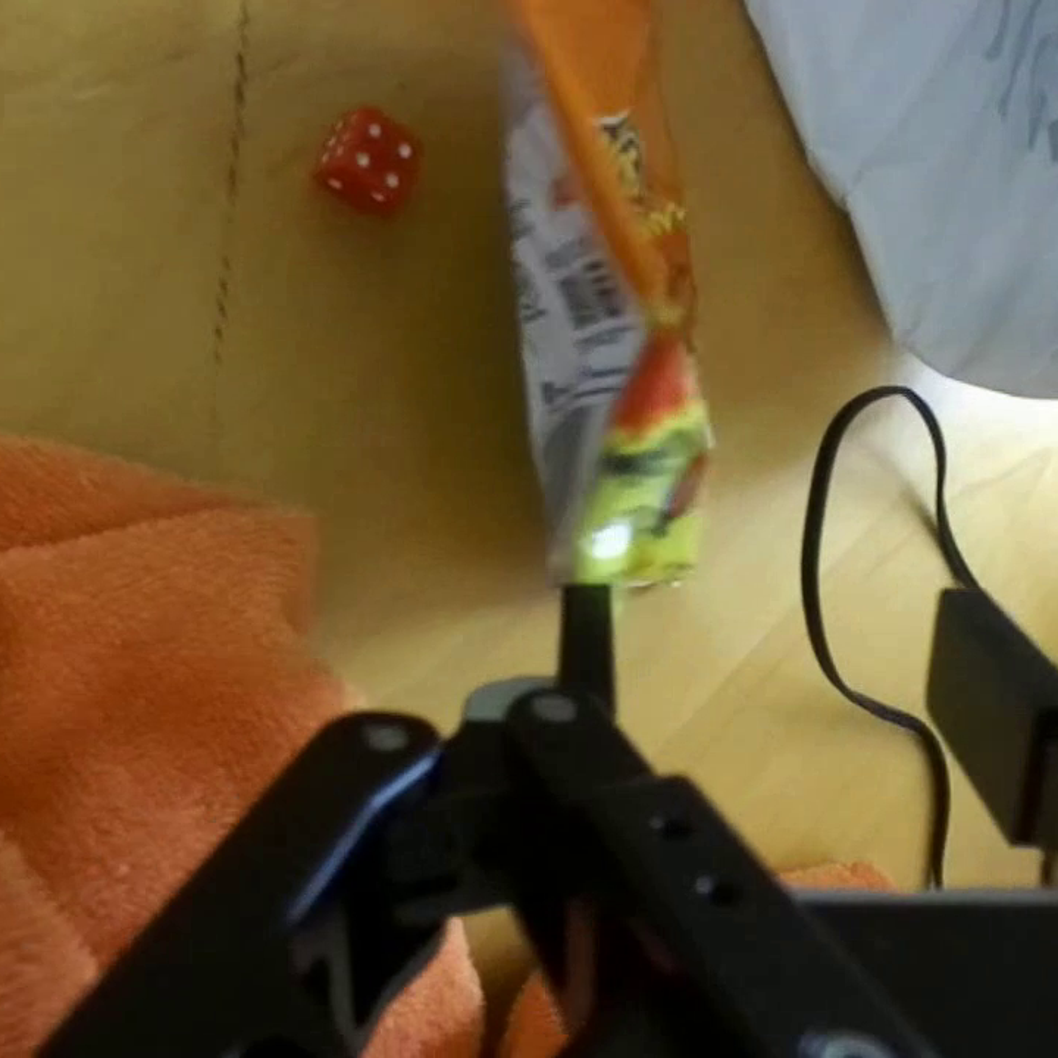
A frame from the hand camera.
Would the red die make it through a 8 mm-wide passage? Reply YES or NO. NO
